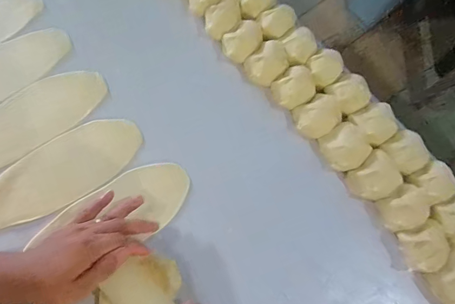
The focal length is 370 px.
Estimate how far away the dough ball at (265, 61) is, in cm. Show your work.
Opposite edges: (248, 80), (283, 46)
Real size ≈ 7.0 cm
Size in pixels = sqrt((283 - 248)^2 + (80 - 46)^2) = 49 px
Depth = focal length * real size / size in pixels = 370 * 7.0 / 49 = 52.9 cm
